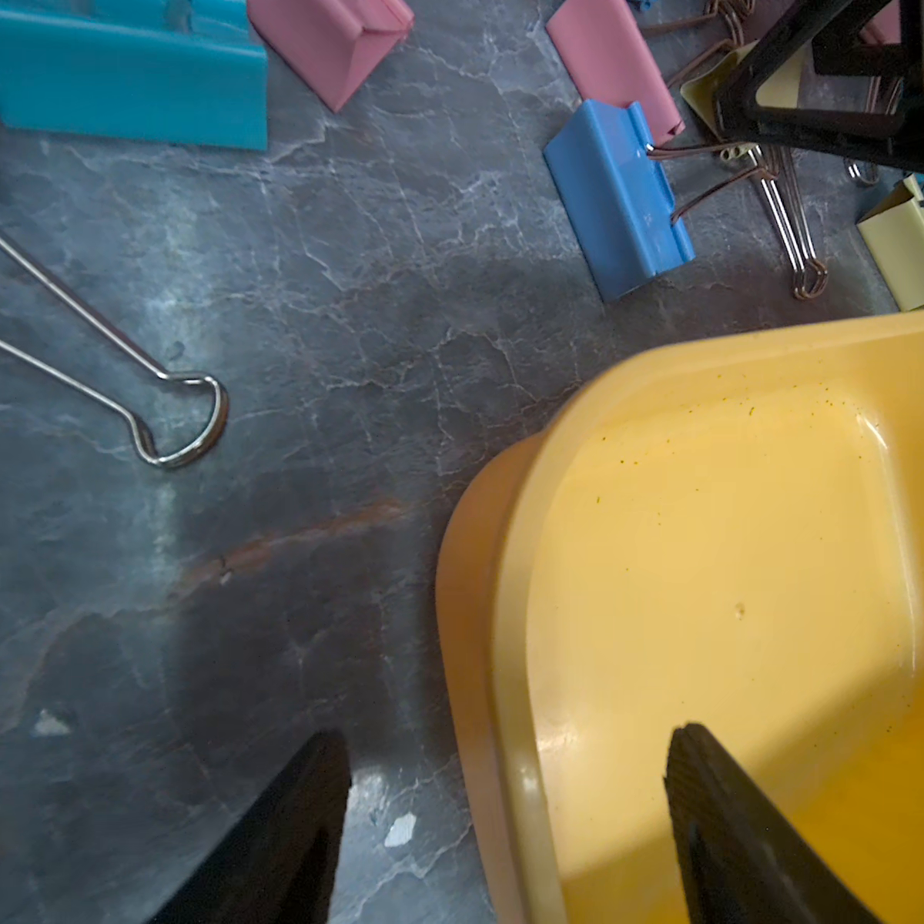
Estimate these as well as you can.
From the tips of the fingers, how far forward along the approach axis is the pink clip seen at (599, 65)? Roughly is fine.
About 6 inches.
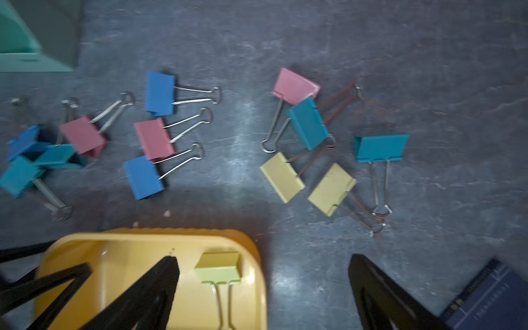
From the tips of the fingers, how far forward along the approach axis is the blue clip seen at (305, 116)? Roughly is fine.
About 6 inches.
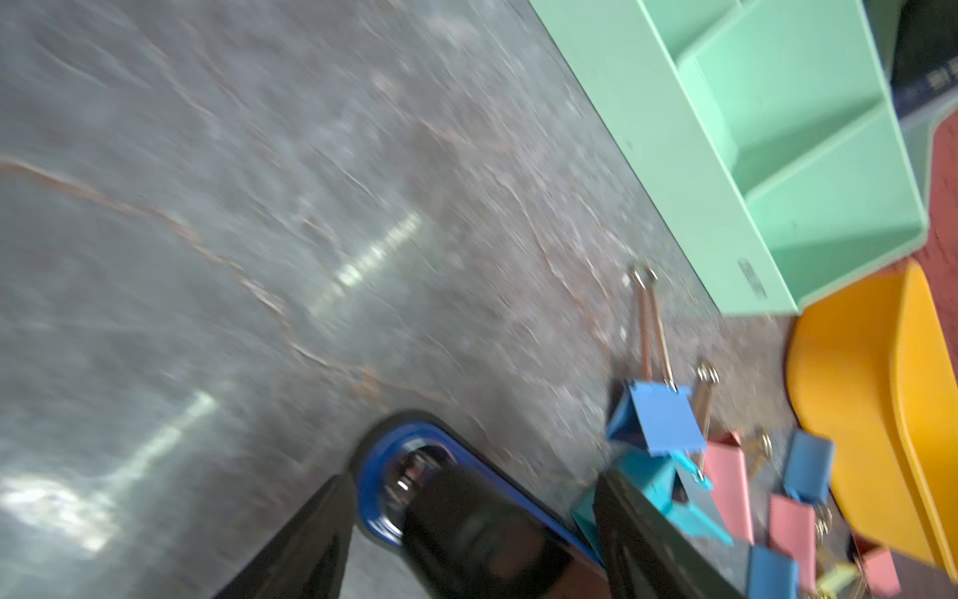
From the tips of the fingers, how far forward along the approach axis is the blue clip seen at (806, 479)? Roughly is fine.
About 4 inches.
